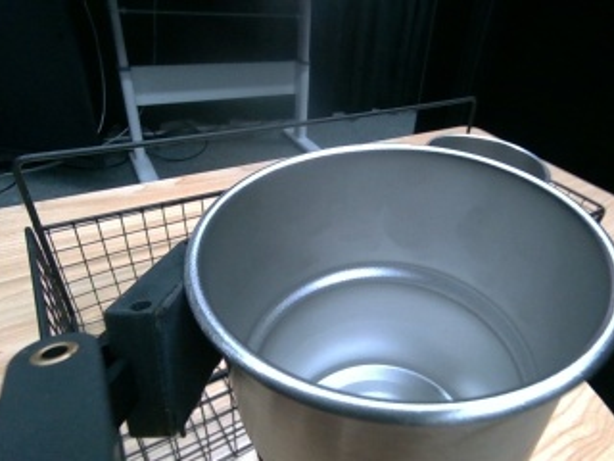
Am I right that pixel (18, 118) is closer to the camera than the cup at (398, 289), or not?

no

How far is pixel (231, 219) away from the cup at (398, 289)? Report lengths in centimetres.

~6.1 centimetres

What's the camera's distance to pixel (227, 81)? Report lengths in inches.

~69.8 inches

